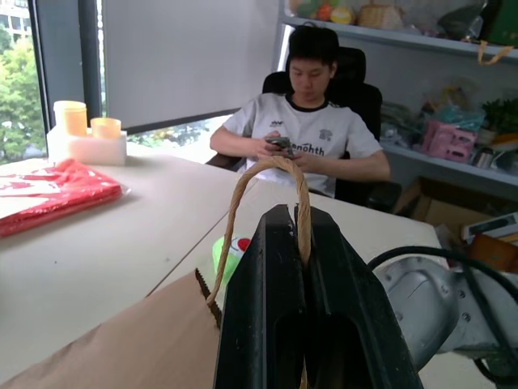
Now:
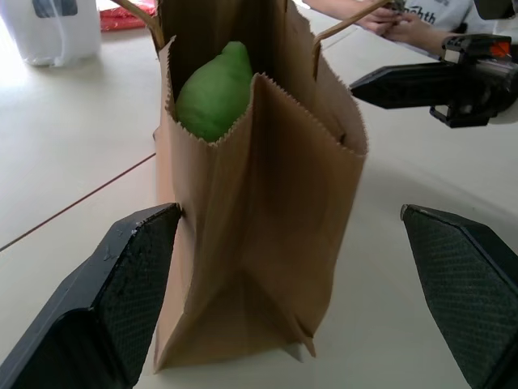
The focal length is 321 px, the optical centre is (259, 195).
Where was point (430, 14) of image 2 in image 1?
[319, 148]
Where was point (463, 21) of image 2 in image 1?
[345, 150]
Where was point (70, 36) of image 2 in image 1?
out of view
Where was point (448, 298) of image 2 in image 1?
on the gripper
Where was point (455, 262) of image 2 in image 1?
on the gripper
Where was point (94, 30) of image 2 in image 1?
out of view
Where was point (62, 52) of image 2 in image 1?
out of view
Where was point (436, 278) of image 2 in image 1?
on the gripper
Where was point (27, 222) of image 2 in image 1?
out of view
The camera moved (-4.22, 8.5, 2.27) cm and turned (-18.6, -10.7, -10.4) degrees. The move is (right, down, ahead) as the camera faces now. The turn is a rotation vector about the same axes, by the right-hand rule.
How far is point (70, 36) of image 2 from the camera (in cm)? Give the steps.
In image 1: out of view, so can't triangulate
Depth ≈ 32.7 cm
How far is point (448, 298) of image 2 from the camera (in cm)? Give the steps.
In image 1: it moves with the camera, so can't triangulate
Depth ≈ 7.7 cm
